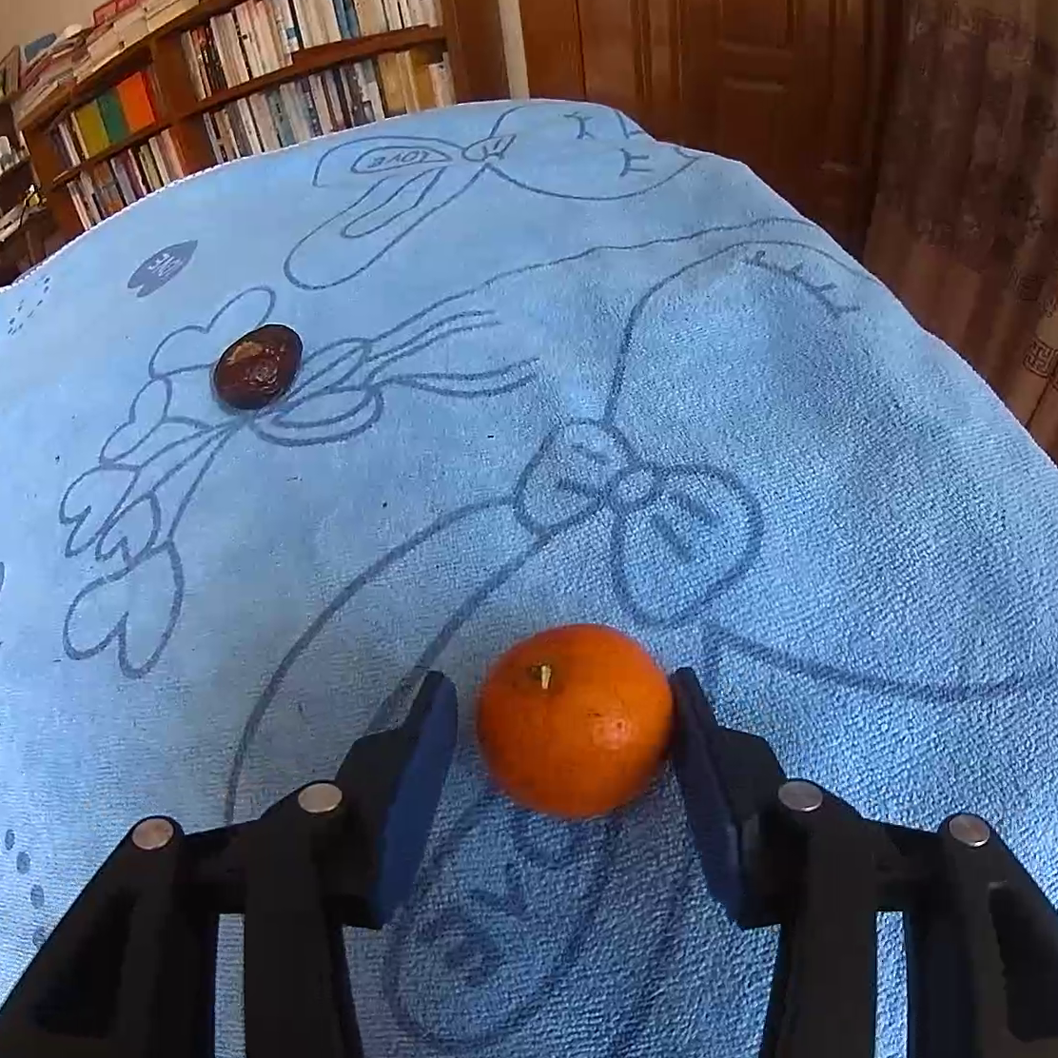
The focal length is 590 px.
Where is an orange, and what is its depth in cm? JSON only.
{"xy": [573, 713], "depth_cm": 9.9}
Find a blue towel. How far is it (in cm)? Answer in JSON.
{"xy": [589, 382], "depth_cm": 18.8}
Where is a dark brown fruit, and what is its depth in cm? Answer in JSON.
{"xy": [256, 369], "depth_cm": 19.7}
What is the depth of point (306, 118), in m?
1.031
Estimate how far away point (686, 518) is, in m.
0.146
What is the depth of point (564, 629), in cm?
11.3
